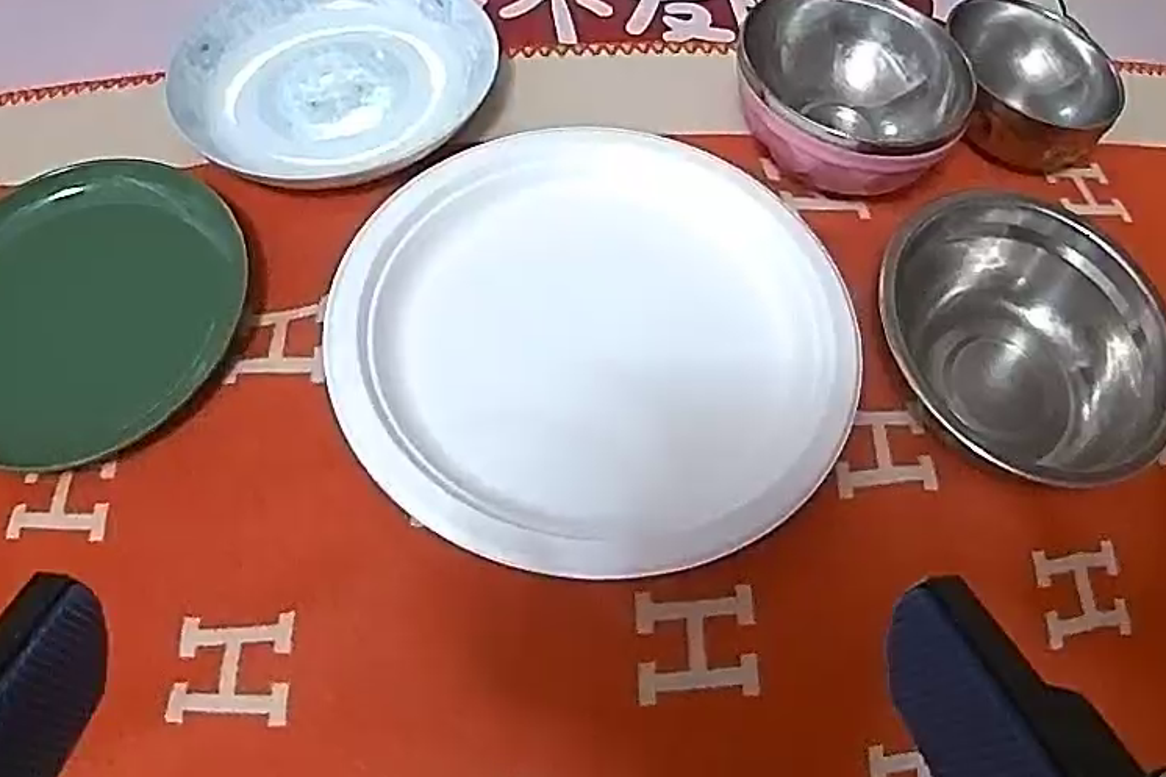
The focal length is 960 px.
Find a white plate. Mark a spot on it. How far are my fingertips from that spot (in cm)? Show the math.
Where the fingertips would meet: at (485, 567), depth ≈ 13.1 cm
White plate: at (591, 352), depth ≈ 40.6 cm
Ahead = object depth - fingertip depth = 40.6 - 13.1 = 27.5 cm
Right of the fingertips ≈ 4.5 cm
Down from the fingertips ≈ -2.0 cm
Total distance = √(ahead² + right² + down²) = √(27.5² + 4.5² + (-2.0)²) = 27.9 cm
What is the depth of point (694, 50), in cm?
52.7
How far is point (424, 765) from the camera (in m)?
0.31
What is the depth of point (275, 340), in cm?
41.4
